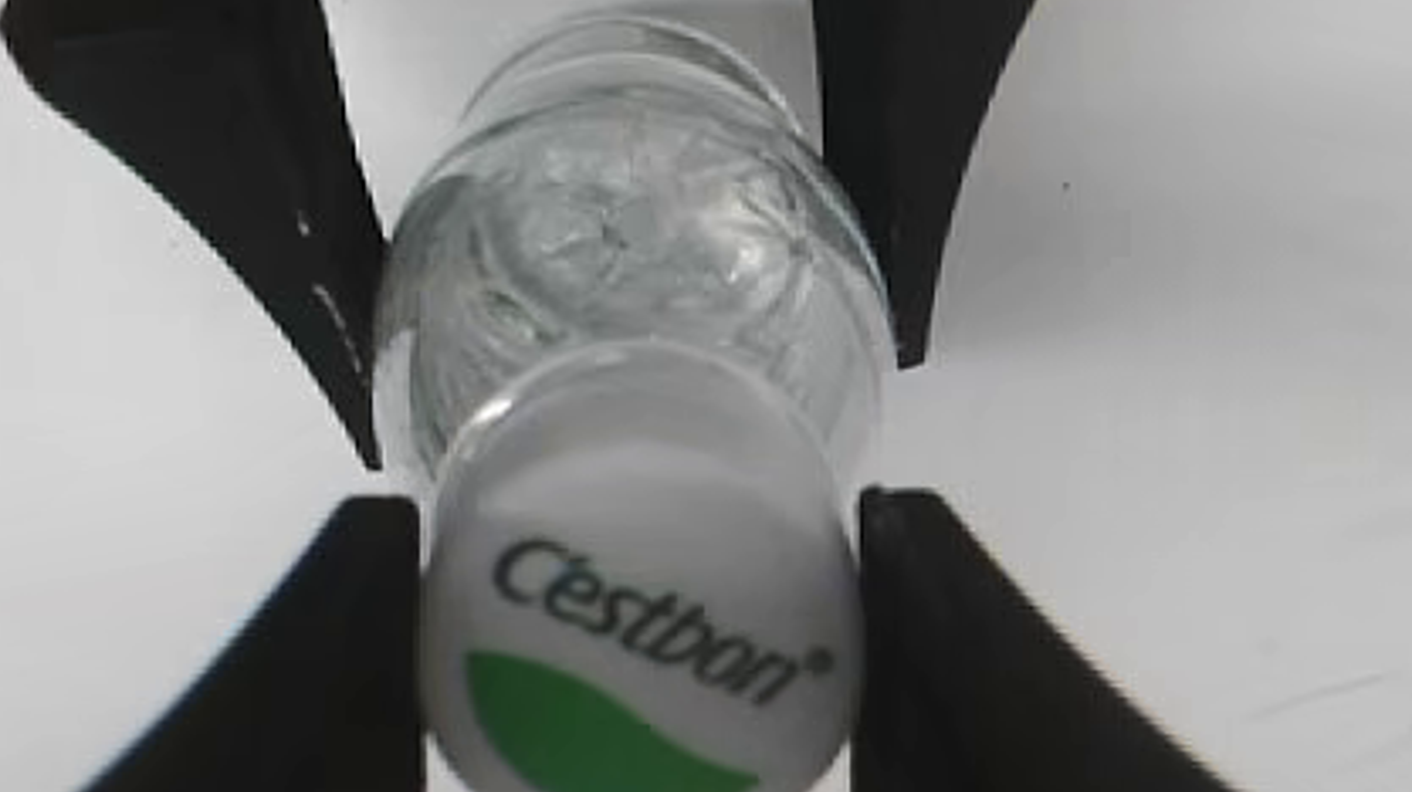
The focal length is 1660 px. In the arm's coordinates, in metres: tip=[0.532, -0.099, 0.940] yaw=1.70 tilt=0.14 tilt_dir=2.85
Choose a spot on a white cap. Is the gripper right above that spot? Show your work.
White cap: at (634, 654)
Spot straight below the gripper: (641, 631)
Error right in the picture ≈ -0.001 m
Error up in the picture ≈ 0.005 m
Picture right, in the arm's axes = (cos(yaw), sin(yaw)) = (cos(1.70), sin(1.70)) = (-0.129, 0.992)
Picture up, in the arm's axes = (-sin(yaw), cos(yaw)) = (-0.992, -0.129)
Move = error right · picture right + error up · picture up = -0.001 · (-0.129, 0.992) + 0.005 · (-0.992, -0.129) = (-0.005, -0.002) m
Target = tip + move = (0.532, -0.099) + (-0.005, -0.002) = (0.527, -0.101) m
Distance to move = √((-0.005)² + (-0.002)²) = 0.005 m
Lined up (within 0.02 m)? 0.005 < 0.02, so yes
